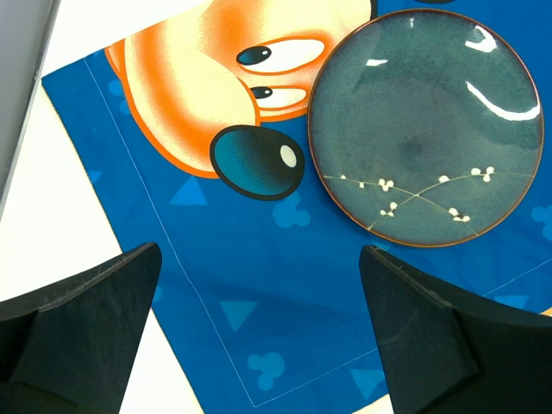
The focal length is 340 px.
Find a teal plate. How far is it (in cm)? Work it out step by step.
Pixel: (426, 124)
Edge pixels: (309, 128), (542, 128)
Apparent span = 542 - 309 = 233 px
Real span ~ 21.1 cm
Depth = focal length * real span / apparent span = 340 * 21.1 / 233 = 30.8 cm
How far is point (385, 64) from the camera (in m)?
0.31
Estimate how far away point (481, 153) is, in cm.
31.2
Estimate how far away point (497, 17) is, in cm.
32.6
